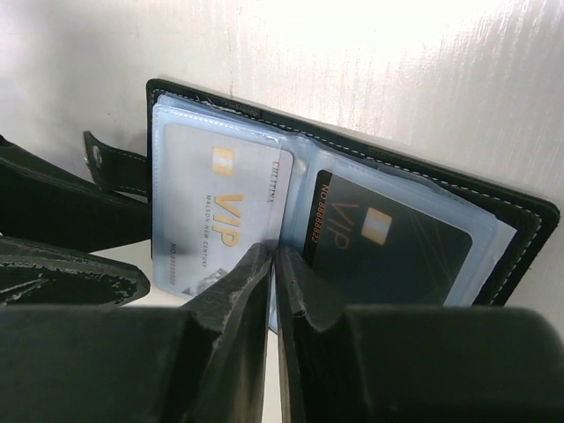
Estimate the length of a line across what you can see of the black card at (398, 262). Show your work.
Real size ≈ 5.5 cm
Opposite edges: (309, 224), (451, 285)
Size in pixels = √((451 - 309)² + (285 - 224)²) = 155 px
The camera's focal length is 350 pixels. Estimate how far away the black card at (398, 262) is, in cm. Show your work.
Distance = focal length · real size / size in pixels = 350 · 5.5 / 155 = 12.4 cm
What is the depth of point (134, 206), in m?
0.169
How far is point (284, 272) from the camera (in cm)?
10.6
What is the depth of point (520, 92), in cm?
9.9
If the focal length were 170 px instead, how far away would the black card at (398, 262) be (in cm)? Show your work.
Distance = focal length · real size / size in pixels = 170 · 5.5 / 155 = 6.0 cm
